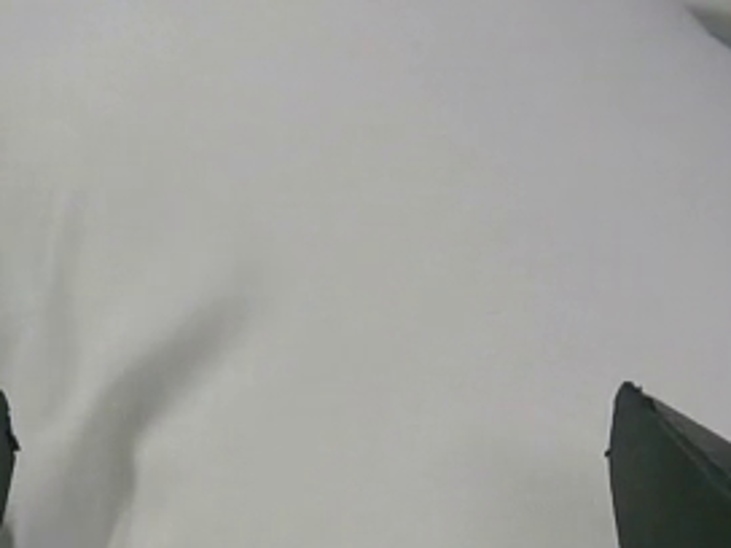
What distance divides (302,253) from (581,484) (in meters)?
0.091

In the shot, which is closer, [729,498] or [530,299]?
[729,498]

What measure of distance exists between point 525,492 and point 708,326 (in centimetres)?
5.6

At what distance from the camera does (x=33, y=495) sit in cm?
28.5

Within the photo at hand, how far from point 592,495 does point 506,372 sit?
0.113 ft

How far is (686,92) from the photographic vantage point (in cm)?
28.6

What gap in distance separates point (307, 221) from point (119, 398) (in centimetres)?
6.7

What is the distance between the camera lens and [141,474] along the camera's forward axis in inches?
10.65

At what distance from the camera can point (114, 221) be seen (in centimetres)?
29.1

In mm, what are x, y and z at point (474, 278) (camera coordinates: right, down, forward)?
(26, 1, 257)

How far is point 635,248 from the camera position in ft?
0.832

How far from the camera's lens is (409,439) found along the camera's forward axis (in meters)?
0.245

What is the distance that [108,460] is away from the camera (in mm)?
275

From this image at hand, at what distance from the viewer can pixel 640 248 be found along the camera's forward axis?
9.98 inches

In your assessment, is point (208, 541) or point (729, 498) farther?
point (208, 541)

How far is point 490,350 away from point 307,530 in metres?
0.060

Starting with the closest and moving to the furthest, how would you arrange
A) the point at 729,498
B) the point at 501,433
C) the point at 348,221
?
the point at 729,498, the point at 501,433, the point at 348,221

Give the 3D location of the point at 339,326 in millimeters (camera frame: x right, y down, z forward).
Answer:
(-6, 13, 262)

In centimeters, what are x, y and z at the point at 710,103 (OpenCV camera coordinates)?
(9.2, -4.5, 28.3)

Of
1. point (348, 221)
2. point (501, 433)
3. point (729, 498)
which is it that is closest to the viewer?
point (729, 498)

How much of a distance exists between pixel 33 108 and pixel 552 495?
19.2cm

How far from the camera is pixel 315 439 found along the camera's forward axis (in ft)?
0.831

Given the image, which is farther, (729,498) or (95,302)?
(95,302)
